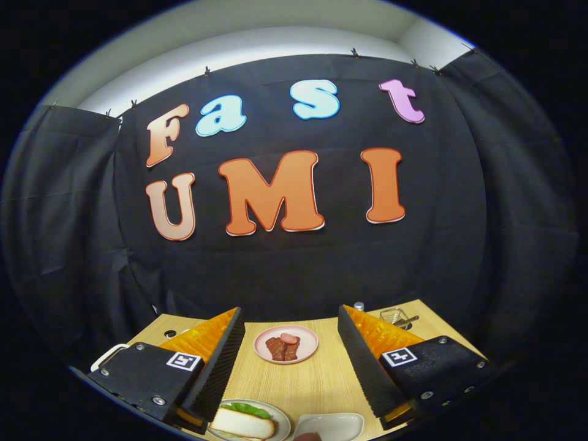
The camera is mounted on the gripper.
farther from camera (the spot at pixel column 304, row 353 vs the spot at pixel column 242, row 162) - the spot at pixel column 242, row 162
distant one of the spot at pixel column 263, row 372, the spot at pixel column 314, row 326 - the spot at pixel column 314, row 326
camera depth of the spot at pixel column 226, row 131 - 686 millimetres
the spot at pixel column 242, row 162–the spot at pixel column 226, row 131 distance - 170 millimetres
